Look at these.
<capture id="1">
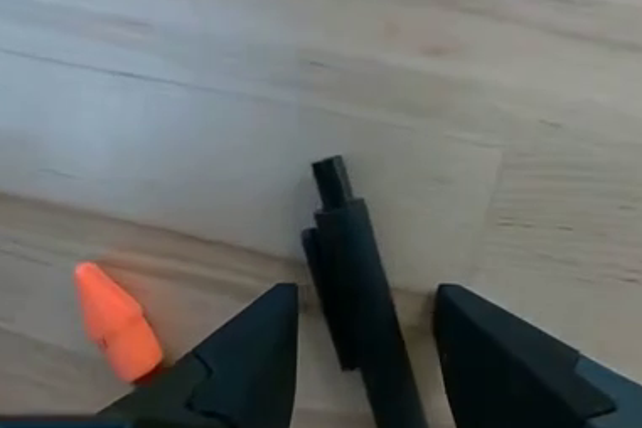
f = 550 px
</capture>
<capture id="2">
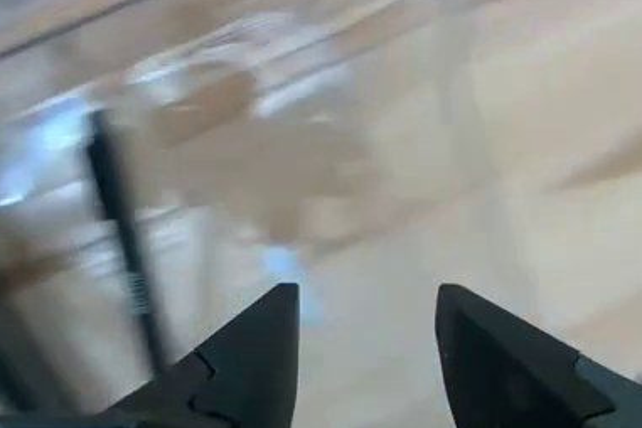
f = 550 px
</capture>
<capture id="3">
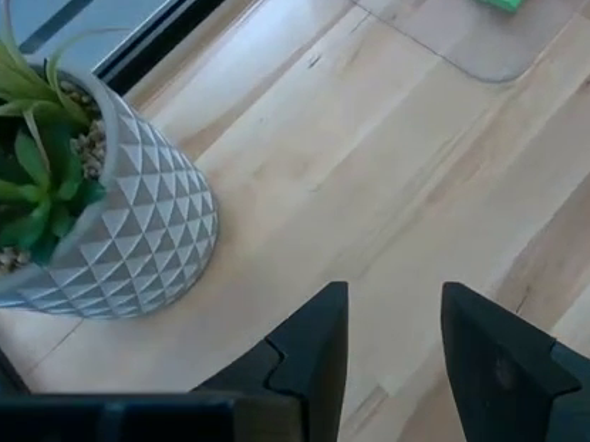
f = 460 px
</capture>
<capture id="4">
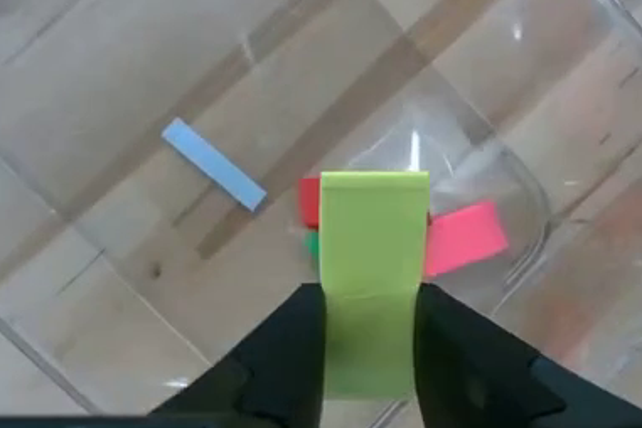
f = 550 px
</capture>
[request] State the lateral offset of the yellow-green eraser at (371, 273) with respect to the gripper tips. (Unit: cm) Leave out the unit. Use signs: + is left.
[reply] 0.2
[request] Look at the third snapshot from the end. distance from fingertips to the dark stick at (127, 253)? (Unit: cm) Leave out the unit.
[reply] 15.2
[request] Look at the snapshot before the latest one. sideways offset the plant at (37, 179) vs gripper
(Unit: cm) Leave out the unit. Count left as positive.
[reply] 15.4
